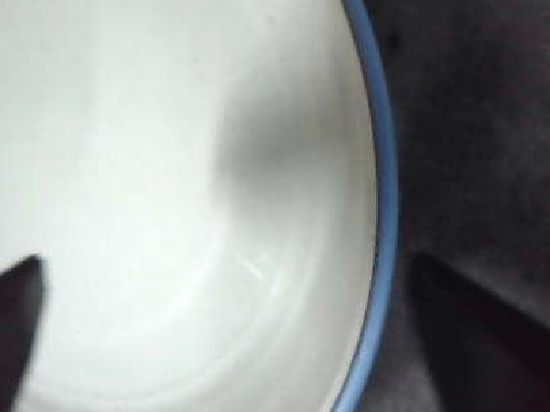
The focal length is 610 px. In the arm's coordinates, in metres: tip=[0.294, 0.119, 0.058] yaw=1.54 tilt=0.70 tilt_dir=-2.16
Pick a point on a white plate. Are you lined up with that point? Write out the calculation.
White plate: pixel (68, 40)
Where the gripper would land, going straight down: (288, 252)
Offset right in the picture ≈ -0.069 m
Offset up in the picture ≈ 0.052 m
Picture right, in the arm's axes = (cos(yaw), sin(yaw)) = (cos(1.54), sin(1.54)) = (0.031, 1.000)
Picture up, in the arm's axes = (-sin(yaw), cos(yaw)) = (-1.000, 0.031)
Move = offset right × picture right + offset up × picture up = -0.069 × (0.031, 1.000) + 0.052 × (-1.000, 0.031) = (-0.054, -0.067) m
Goal = tip + move = (0.294, 0.119) + (-0.054, -0.067) = (0.240, 0.052) m
Length of the move = √((-0.054)² + (-0.067)²) = 0.086 m
Lined up (within 0.02 m)? 0.086 ≥ 0.02, so no
